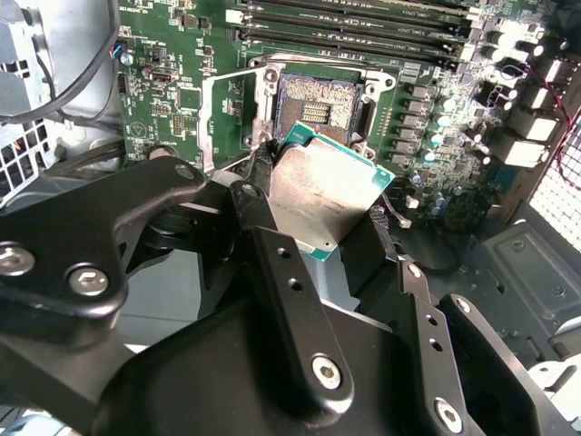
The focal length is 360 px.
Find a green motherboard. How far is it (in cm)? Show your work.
Pixel: (402, 81)
Endpoints: (122, 98), (515, 98)
Size in pixels = 515 − 122 = 393 px
Real size ≈ 27.9 cm
Distance from the camera = focal length × real size / size in pixels = 360 × 27.9 / 393 = 25.6 cm
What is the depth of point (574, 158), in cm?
22.8
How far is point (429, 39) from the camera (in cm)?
23.4
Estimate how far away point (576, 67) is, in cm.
23.0
